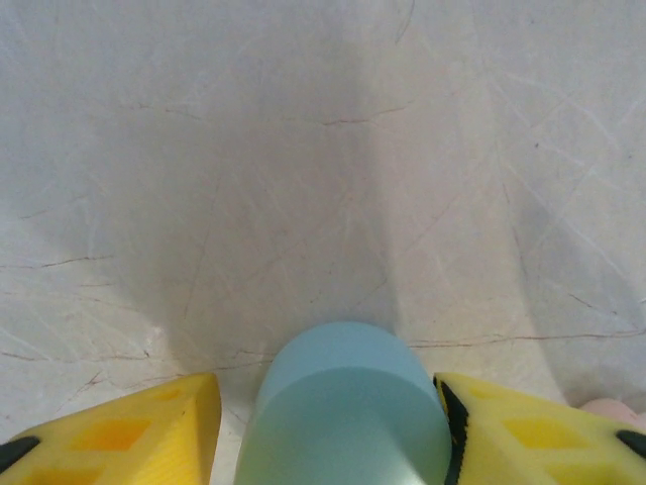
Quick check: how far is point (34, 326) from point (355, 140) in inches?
The distance is about 3.5 inches.
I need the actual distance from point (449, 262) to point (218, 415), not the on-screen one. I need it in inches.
I'd say 2.4 inches.
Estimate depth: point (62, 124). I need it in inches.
Maybe 3.2 inches.
